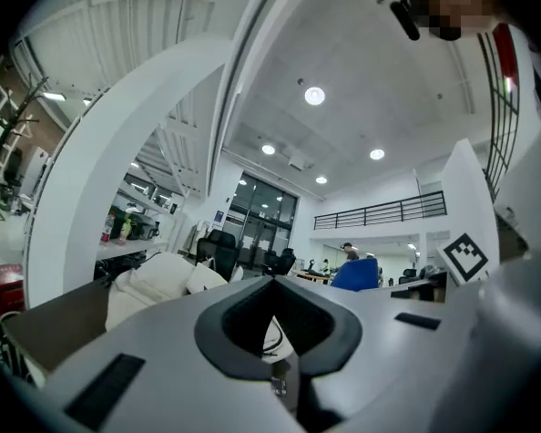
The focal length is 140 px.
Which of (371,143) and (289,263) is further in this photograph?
(371,143)

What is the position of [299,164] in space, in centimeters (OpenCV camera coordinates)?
(122.9, -222.1, 557.3)

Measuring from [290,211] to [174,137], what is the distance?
6123 mm

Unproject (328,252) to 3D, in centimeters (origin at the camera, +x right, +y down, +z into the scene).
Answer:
(303.6, 189.4, 684.2)

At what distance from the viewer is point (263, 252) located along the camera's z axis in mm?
6401

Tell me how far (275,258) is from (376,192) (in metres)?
5.06

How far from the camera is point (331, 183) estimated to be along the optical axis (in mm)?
7089

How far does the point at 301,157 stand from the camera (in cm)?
569.3

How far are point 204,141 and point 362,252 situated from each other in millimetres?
7800

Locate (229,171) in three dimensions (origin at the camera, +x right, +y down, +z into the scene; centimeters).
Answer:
(-189.4, -202.9, 593.9)

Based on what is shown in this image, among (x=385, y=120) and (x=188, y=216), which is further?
(x=188, y=216)

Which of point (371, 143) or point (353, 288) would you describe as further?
point (371, 143)

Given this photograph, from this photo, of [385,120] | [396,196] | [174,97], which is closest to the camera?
[174,97]

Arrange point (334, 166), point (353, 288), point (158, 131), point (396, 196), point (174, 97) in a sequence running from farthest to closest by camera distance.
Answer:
point (334, 166), point (396, 196), point (158, 131), point (174, 97), point (353, 288)

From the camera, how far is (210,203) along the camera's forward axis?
17.921 feet

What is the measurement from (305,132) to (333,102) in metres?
1.63

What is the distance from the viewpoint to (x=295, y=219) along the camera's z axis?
7.02 metres

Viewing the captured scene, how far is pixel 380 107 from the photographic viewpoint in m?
2.88

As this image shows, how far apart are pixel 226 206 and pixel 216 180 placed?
125.4 centimetres

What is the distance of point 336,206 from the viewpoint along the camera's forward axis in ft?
21.92

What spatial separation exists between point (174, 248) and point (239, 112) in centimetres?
541.7

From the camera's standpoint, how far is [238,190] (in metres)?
6.32

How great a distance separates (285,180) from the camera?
712.3cm
